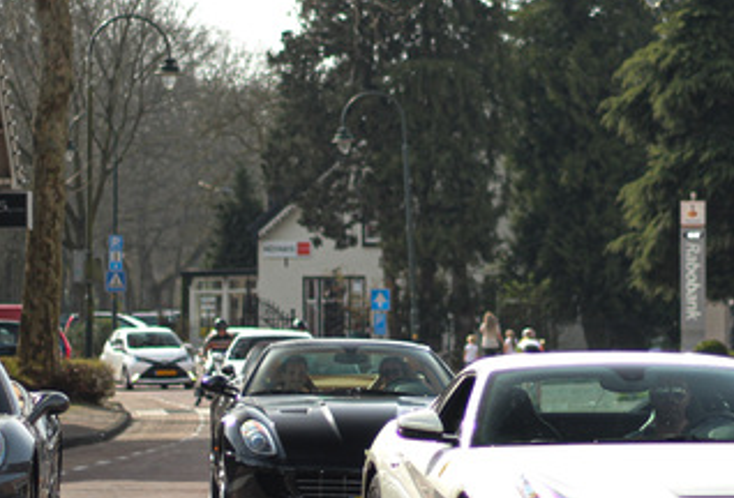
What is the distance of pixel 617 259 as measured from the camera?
75.4 meters

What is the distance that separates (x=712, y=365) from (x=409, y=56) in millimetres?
63612

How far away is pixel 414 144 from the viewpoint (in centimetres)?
7266

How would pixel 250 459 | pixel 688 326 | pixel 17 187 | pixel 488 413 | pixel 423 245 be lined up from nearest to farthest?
pixel 488 413 < pixel 250 459 < pixel 688 326 < pixel 17 187 < pixel 423 245

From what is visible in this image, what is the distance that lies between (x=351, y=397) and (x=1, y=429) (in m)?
5.12

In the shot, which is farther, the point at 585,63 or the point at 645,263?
the point at 585,63

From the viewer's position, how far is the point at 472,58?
73.6m

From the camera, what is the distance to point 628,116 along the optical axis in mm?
58625

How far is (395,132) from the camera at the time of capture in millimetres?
73409

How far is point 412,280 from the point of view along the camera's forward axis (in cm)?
6858

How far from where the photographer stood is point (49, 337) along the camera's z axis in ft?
130

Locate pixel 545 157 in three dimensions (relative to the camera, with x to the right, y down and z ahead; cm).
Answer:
(606, -309, 7865)

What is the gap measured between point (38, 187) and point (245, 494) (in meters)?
22.8

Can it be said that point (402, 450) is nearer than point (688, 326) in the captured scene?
Yes

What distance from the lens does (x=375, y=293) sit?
6550cm

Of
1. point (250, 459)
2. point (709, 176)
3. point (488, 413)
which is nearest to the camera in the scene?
point (488, 413)

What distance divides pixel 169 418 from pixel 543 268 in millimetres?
36979

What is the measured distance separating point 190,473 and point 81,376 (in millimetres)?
15496

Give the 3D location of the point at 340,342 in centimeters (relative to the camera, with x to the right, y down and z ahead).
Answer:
(-21, 75, 1862)

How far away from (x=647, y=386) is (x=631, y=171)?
223ft

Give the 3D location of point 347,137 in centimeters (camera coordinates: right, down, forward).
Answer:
(-57, -328, 6795)

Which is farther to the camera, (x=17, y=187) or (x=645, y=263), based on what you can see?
(x=645, y=263)

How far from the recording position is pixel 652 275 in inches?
2293
